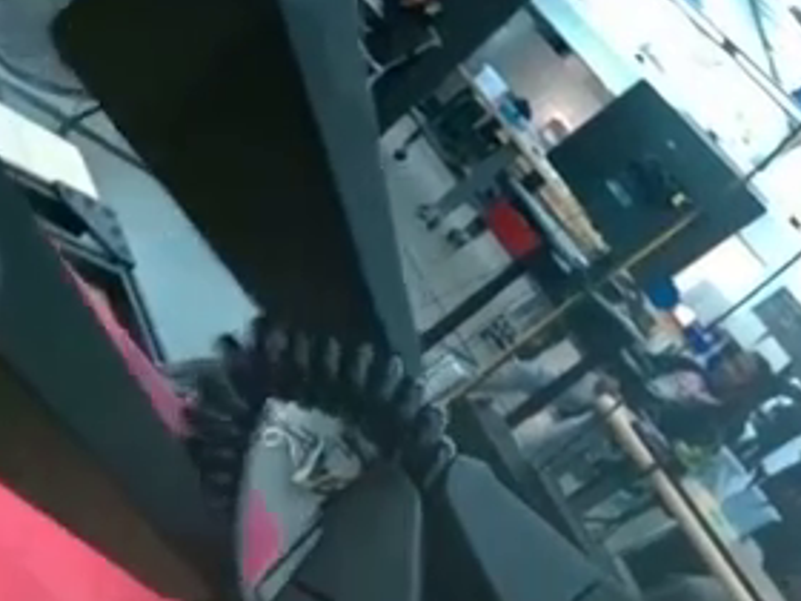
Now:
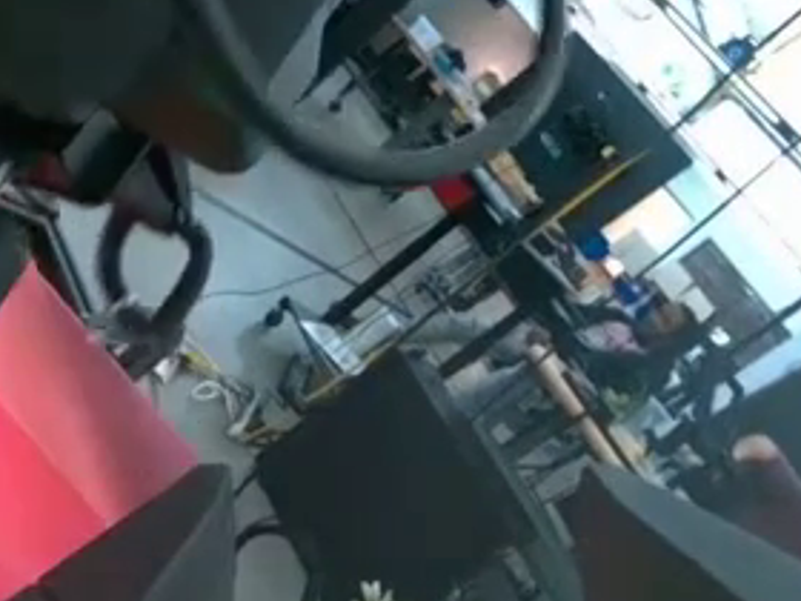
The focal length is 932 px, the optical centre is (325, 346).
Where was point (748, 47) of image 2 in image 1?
out of view
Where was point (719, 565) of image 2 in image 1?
on the gripper
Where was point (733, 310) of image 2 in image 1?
out of view
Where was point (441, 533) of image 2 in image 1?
hidden
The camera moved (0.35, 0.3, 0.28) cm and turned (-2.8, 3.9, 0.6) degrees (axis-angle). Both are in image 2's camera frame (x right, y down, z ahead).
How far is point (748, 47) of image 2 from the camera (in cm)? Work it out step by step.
Match in image 1: out of view, so can't triangulate
Depth ≈ 397.9 cm
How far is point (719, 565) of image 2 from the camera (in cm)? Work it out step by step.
Match in image 1: it moves with the camera, so can't triangulate
Depth ≈ 7.8 cm
